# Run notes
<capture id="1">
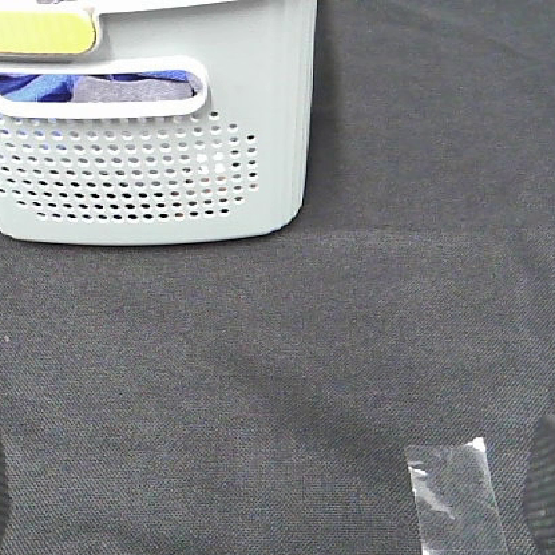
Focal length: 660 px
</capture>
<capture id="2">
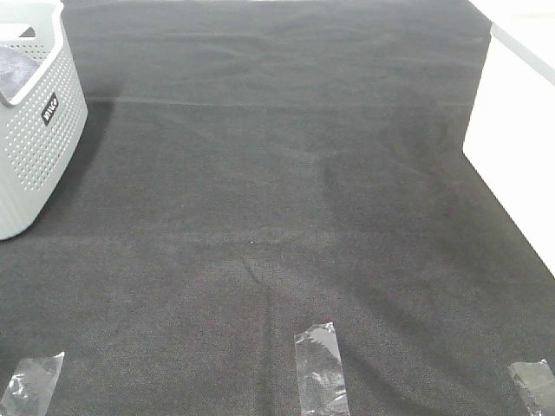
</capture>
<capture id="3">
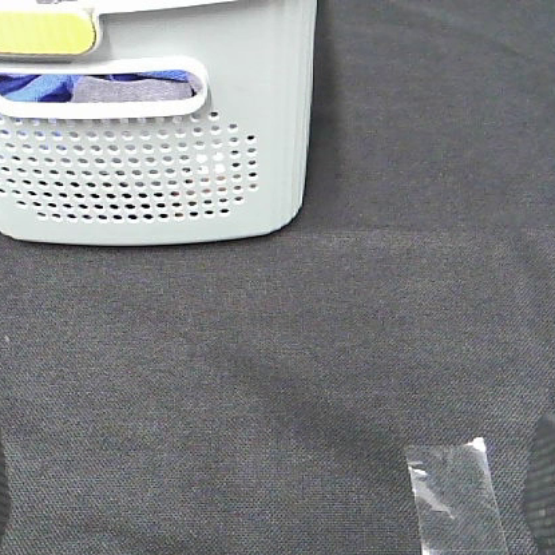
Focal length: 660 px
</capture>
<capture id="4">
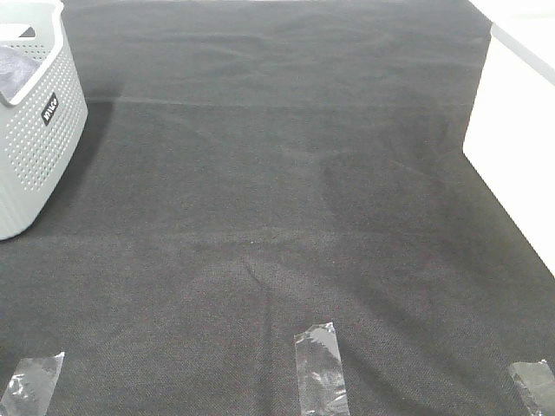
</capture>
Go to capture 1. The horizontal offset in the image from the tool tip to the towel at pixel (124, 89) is 3 inches left.
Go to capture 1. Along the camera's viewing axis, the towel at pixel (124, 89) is 15 inches out.
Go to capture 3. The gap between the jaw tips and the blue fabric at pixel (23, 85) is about 13 inches.
